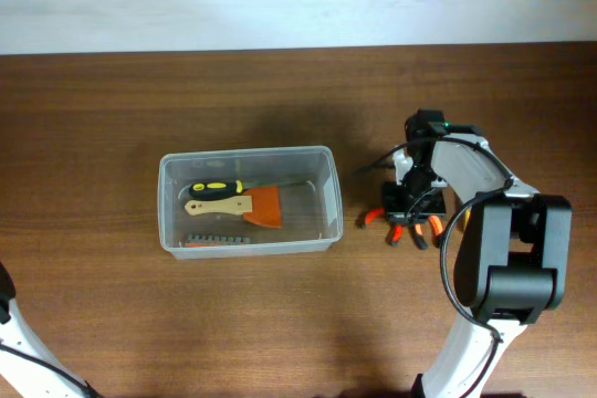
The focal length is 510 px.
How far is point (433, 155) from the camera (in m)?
0.702
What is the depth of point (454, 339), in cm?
61.5
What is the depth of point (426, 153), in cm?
72.4
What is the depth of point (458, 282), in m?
0.568
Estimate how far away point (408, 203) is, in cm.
84.2
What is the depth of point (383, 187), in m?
0.878
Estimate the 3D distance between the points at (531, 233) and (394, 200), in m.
0.318
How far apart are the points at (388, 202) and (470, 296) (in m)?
0.342
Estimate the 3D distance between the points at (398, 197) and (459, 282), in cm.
31.3
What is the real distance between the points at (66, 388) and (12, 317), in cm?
13.4
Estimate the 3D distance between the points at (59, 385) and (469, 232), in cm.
52.3
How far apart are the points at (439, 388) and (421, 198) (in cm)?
29.8
